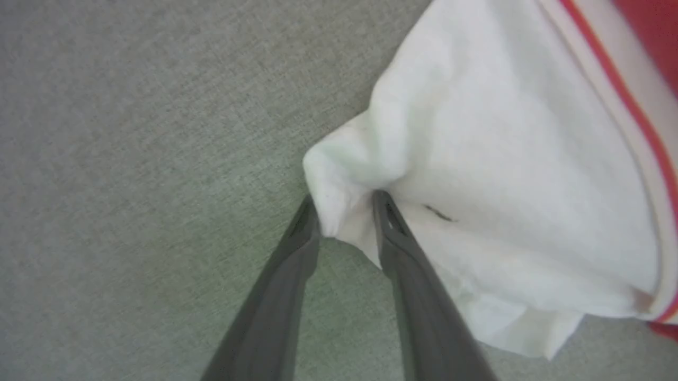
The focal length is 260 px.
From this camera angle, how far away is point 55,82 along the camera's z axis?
0.089 metres

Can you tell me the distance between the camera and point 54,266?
4.02 inches

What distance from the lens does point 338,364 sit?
10.4 cm
